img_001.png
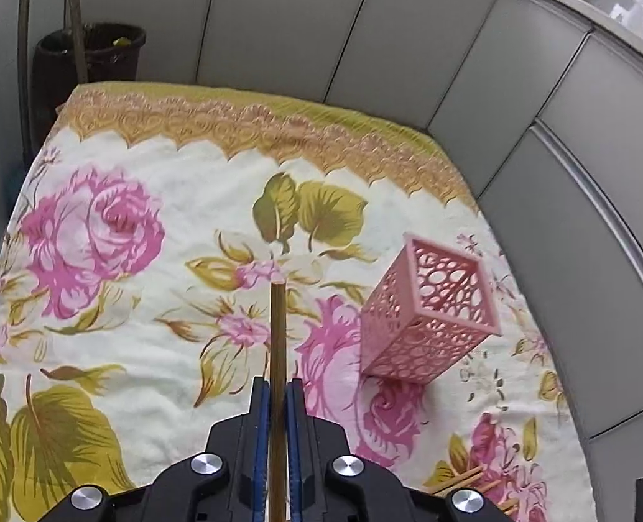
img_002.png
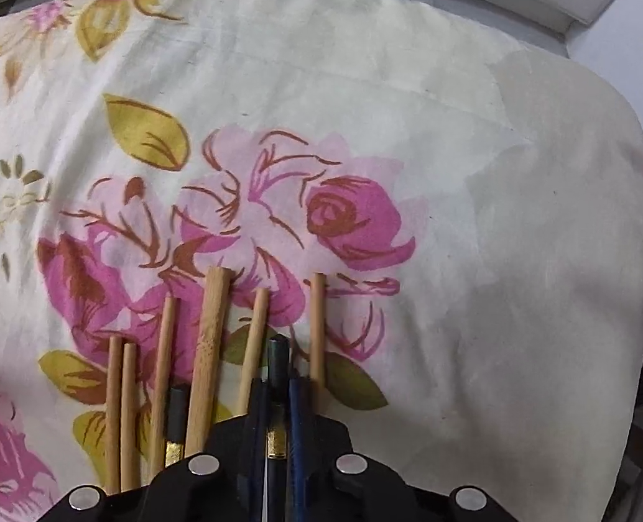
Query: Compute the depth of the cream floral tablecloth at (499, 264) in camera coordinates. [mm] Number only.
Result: 134
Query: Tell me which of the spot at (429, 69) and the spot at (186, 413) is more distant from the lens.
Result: spot at (429, 69)
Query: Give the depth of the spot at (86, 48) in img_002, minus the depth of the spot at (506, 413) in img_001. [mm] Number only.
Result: -191
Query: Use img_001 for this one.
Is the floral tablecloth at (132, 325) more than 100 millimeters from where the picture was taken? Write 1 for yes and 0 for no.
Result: 1
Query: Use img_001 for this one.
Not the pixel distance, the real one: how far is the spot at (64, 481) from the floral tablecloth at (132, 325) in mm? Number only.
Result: 132
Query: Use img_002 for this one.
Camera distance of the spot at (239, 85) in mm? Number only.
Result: 142
